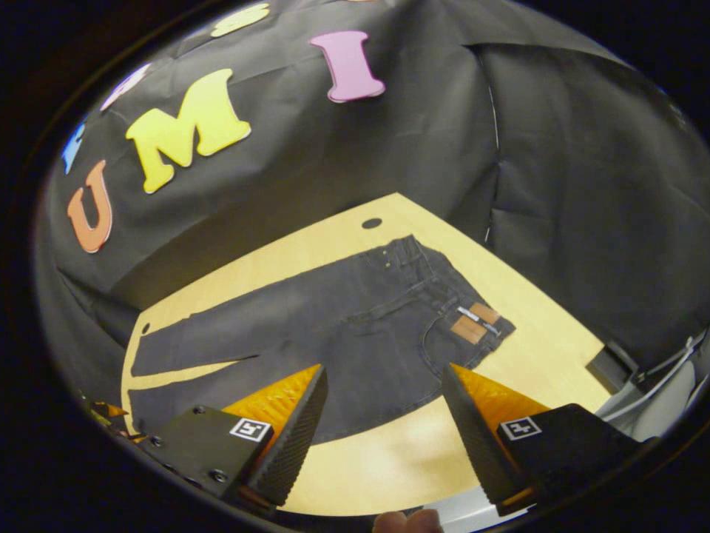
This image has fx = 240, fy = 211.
Prompt: I'd like the distance from the camera to the point at (357,198).
Response: about 63.9 cm

Prompt: Could you estimate how far the point at (453,353) is from the camera?
Response: about 26.4 cm

Prompt: whats closer to the camera the waist located at (457,296) or the point at (222,279)
Response: the waist located at (457,296)

Prompt: How far off is the point at (357,198) from the waist located at (457,296)?
Response: about 43.5 cm

Prompt: Please tell me the depth of the point at (412,251) as seen from the camera.
Response: about 44.2 cm

Prompt: Which object has the greater depth, the point at (577,291) or the point at (417,352)?
Response: the point at (577,291)

